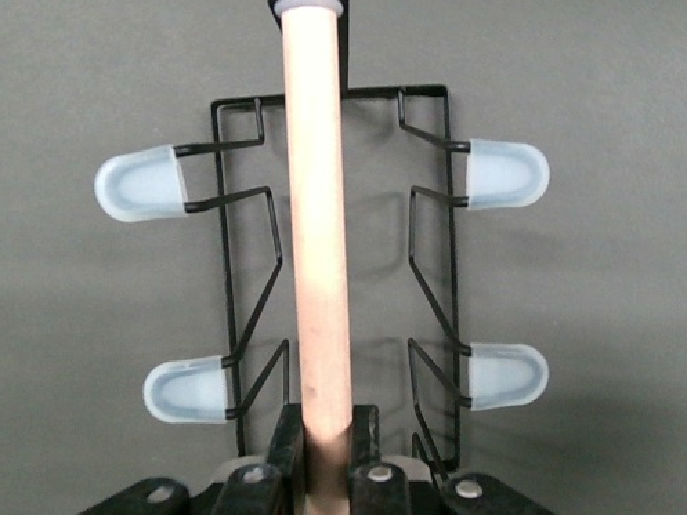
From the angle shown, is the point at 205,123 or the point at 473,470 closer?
the point at 205,123

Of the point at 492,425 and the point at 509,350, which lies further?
the point at 492,425

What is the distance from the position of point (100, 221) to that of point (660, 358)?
0.347 meters

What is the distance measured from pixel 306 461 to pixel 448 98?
0.227 metres

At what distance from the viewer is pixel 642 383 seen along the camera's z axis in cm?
32.2

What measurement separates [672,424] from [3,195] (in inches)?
16.81

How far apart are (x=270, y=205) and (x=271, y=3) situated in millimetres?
185

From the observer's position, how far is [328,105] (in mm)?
131

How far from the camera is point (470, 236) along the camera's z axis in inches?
12.39

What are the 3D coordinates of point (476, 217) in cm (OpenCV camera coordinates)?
(7.8, -2.4, 31.3)

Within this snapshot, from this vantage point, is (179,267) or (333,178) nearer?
(333,178)

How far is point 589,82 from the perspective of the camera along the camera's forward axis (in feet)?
0.994

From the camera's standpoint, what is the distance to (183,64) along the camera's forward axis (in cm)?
30.6

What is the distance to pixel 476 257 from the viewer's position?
316 mm

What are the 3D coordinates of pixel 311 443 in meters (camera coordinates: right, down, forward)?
(-0.009, 0.051, 0.146)

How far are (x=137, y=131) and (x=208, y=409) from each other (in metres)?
0.204

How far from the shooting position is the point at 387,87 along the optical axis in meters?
0.304

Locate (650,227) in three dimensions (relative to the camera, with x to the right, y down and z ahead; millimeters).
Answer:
(184, -18, 312)

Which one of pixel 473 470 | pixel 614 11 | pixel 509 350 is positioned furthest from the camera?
pixel 473 470

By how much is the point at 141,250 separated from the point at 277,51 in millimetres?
139

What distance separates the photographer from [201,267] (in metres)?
0.319

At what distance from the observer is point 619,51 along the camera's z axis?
0.986 feet

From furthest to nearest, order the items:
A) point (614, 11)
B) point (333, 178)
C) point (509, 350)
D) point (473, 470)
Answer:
point (473, 470), point (614, 11), point (509, 350), point (333, 178)
